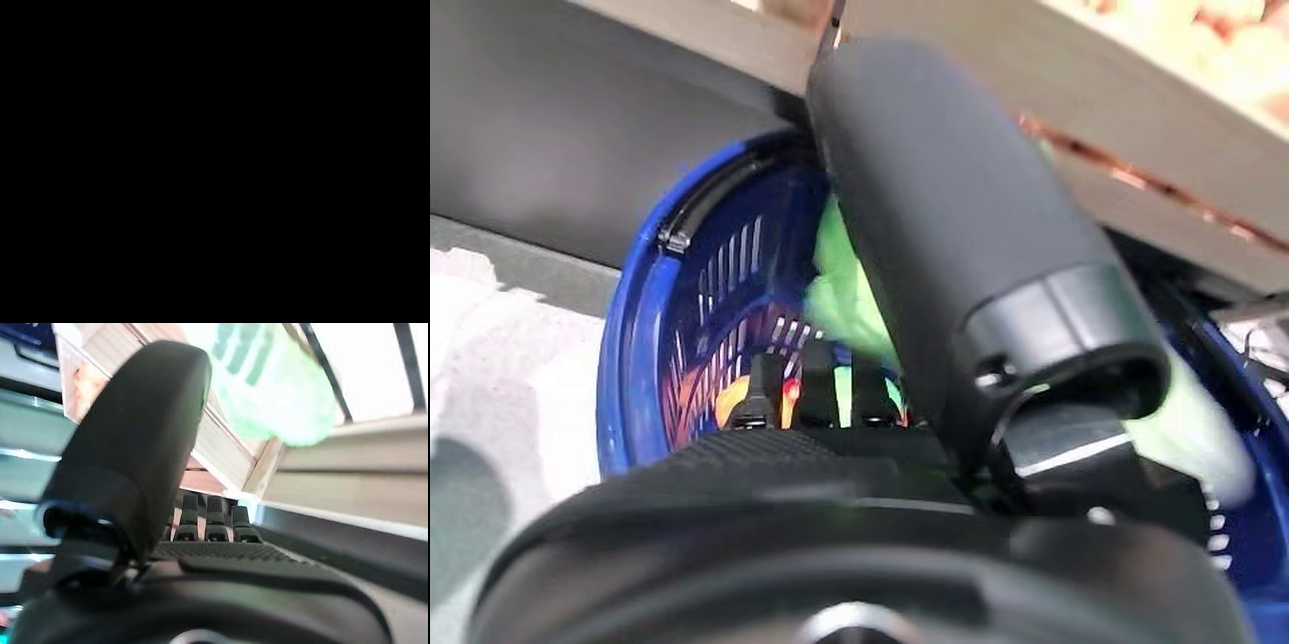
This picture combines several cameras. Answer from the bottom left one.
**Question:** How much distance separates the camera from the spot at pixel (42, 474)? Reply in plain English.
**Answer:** About 4.5 feet.

